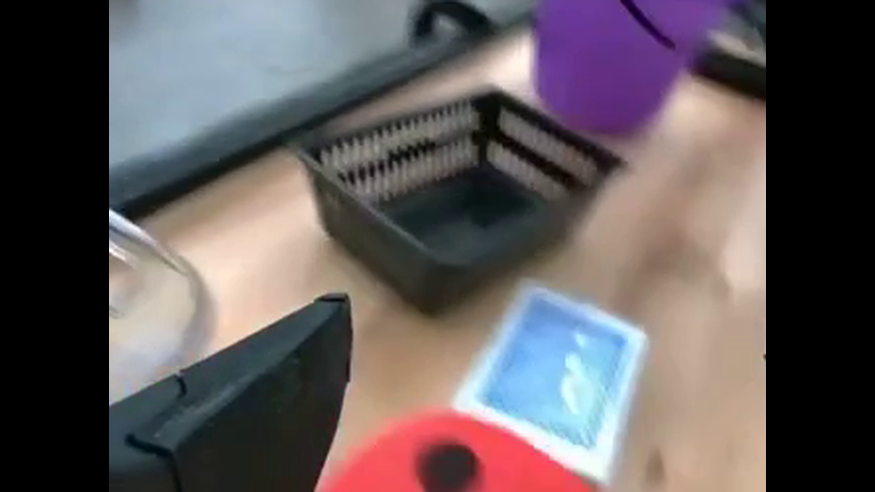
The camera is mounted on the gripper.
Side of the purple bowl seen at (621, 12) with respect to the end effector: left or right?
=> right
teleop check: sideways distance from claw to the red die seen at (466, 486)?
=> 2.1cm to the left
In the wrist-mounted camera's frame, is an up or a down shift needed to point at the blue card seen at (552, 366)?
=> down
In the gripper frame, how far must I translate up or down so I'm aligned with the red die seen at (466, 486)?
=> 6.4cm down
